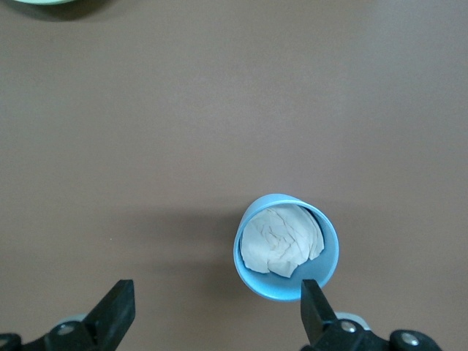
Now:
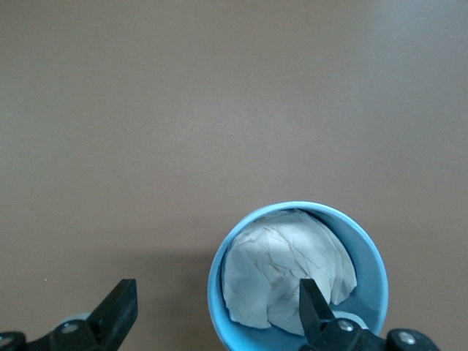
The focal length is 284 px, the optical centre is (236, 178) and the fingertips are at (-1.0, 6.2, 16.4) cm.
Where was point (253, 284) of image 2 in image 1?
[259, 246]
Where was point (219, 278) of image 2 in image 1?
[239, 242]
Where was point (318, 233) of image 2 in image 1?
[300, 214]
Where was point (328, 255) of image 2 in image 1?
[309, 228]
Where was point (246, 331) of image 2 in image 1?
[255, 274]
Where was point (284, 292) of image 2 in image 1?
[279, 251]
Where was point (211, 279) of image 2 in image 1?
[235, 244]
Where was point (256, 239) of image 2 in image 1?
[261, 217]
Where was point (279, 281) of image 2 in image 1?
[276, 244]
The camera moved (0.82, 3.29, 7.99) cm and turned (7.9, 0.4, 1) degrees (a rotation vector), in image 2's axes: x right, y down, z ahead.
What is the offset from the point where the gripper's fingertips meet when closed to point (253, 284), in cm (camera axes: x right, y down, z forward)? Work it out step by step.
Match in image 1: (259, 246)
Lens distortion: small
Without the rotation = (259, 246) rotated by (-7.9, -0.4, -1) degrees = (260, 289)
Parallax in x = 260 − 253 = 7 px, too small to triangulate
Depth ≈ 15.6 cm
Right of the camera = (x − centre x) × depth ÷ focal length = (253 − 236) × 15.6 ÷ 284 = 0.9 cm
Down from the camera = (y − centre y) × depth ÷ focal length = (284 − 178) × 15.6 ÷ 284 = 5.8 cm
From the fingertips = (right, down, depth) − fingertips = (0.9, 5.8, 15.6) − (-1.0, 6.2, 16.4) = (1.9, -0.4, -0.8) cm
Between the fingers? yes
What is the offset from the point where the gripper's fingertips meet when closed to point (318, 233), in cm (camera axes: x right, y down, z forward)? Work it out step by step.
Match in image 1: (300, 214)
Lens distortion: small
Without the rotation = (300, 214) rotated by (-7.9, -0.4, -1) degrees = (301, 254)
Parallax in y = 254 − 233 = 21 px
Pixels from centre = 254 − 178 = 76 px
Depth = (focal length × move down − pixels from centre × move ahead) ÷ parallax = (284 × 3.29 − 76 × 7.99) ÷ 21 = (934.36 − 607.24) ÷ 21 = 327.12 ÷ 21 = 15.6 cm
Right of the camera = (x − centre x) × depth ÷ focal length = (318 − 236) × 15.6 ÷ 284 = 4.5 cm
Down from the camera = (y − centre y) × depth ÷ focal length = (233 − 178) × 15.6 ÷ 284 = 3.0 cm
From the fingertips = (right, down, depth) − fingertips = (4.5, 3.0, 15.6) − (-1.0, 6.2, 16.4) = (5.5, -3.2, -0.8) cm
Between the fingers? no
